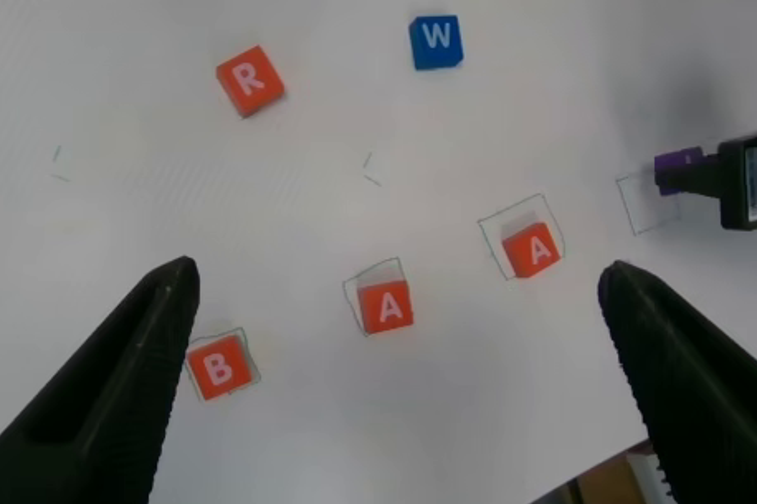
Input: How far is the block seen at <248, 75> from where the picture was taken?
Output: 31.3 cm
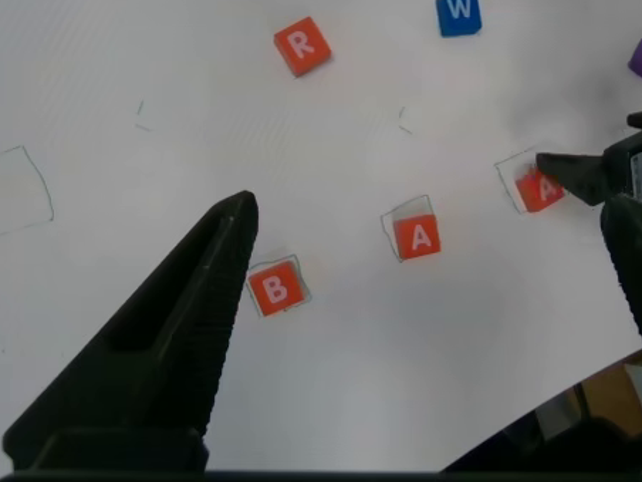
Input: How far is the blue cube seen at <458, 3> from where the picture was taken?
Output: 35.3 cm
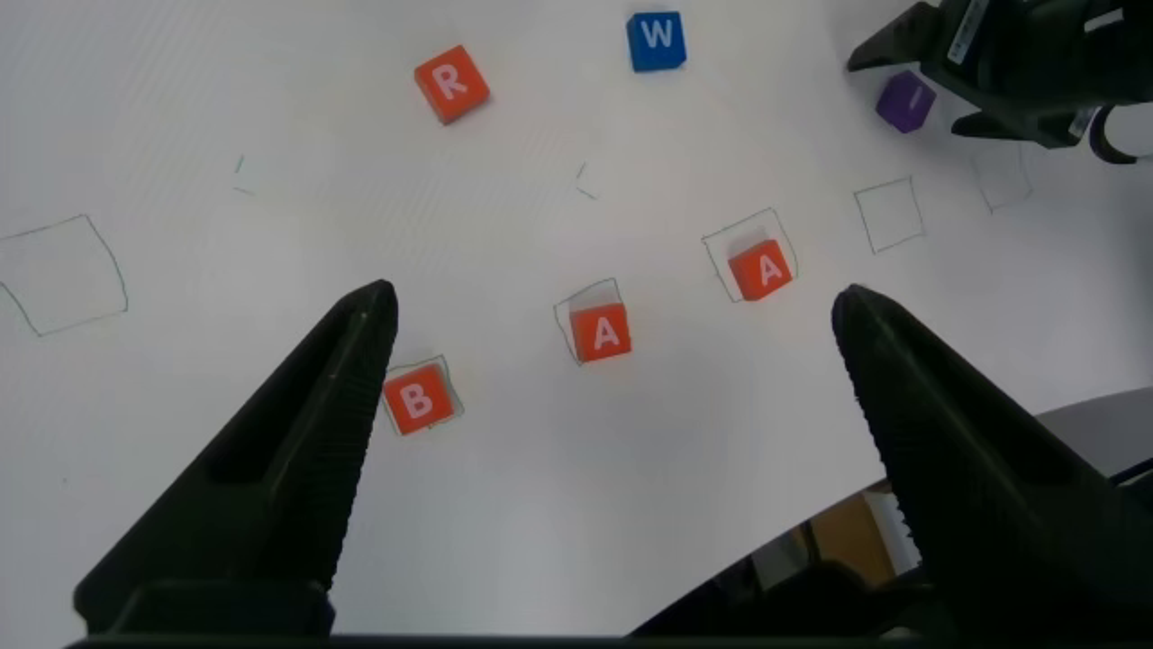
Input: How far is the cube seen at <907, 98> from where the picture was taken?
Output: 39.4 cm
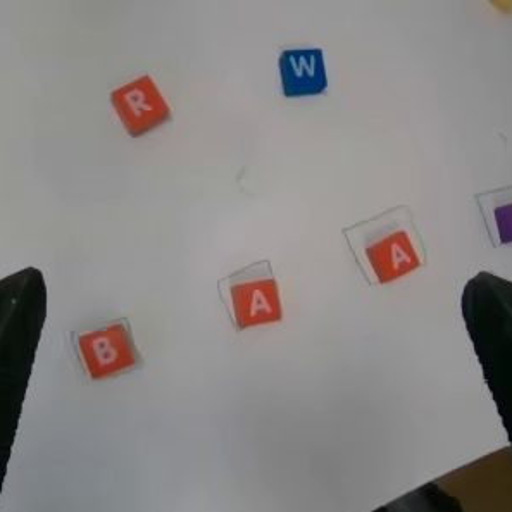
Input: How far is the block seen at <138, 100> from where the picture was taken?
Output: 38.3 cm
